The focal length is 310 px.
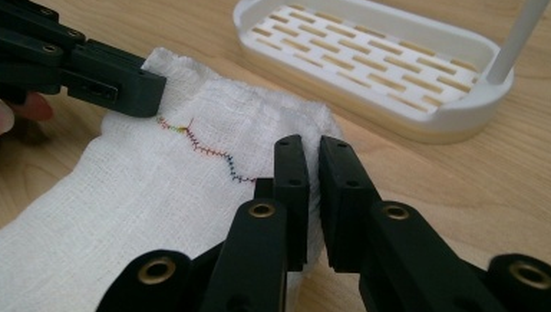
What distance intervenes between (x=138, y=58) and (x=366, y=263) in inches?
5.79

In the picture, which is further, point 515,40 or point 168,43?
point 168,43

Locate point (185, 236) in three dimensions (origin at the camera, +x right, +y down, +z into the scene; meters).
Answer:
(-0.033, 0.029, 0.115)

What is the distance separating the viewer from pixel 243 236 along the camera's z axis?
6.2 cm

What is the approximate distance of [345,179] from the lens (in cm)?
7.9

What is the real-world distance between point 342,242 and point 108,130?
139mm

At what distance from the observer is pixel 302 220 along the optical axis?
7.8 centimetres

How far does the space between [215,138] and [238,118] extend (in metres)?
0.014

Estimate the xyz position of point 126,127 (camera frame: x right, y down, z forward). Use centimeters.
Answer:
(-7.6, -1.5, 16.2)

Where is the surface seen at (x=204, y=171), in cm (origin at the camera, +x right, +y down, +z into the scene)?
(-2.9, 0.7, 13.1)

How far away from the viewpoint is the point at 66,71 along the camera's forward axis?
0.460 ft

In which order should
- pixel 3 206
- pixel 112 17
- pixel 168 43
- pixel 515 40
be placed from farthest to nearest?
pixel 112 17, pixel 168 43, pixel 3 206, pixel 515 40

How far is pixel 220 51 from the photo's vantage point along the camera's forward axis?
0.734 ft

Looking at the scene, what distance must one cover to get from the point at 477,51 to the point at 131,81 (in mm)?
176

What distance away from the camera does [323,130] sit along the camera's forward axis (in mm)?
126

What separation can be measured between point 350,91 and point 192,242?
0.108 metres

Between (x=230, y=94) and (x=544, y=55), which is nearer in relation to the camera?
(x=230, y=94)

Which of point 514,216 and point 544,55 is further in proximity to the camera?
point 544,55

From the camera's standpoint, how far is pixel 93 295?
0.106 m

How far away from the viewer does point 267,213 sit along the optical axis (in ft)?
0.228

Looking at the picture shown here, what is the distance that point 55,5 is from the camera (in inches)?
11.94

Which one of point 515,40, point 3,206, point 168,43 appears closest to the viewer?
point 515,40

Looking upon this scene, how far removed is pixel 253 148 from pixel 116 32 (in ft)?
0.671
